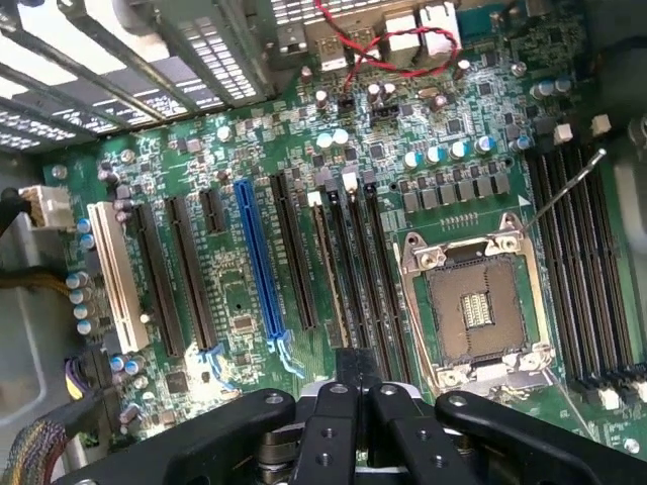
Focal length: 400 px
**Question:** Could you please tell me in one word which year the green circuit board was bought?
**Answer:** Unknown

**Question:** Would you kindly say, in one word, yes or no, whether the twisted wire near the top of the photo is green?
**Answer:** No

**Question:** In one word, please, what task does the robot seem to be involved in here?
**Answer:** Assembly

**Question:** To pick up the CPU socket at <474, 304>, how wide is it across in centimeters? Just the number.
**Answer:** 7.6

